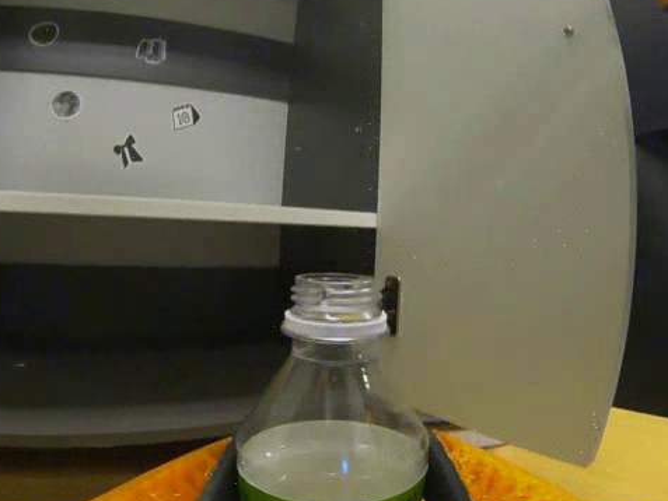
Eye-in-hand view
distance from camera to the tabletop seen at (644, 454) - 45.5 centimetres
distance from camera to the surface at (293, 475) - 10.9 centimetres
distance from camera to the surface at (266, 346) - 62.9 centimetres
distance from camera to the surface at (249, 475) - 11.5 centimetres
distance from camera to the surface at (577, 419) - 27.0 centimetres
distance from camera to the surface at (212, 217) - 36.5 centimetres
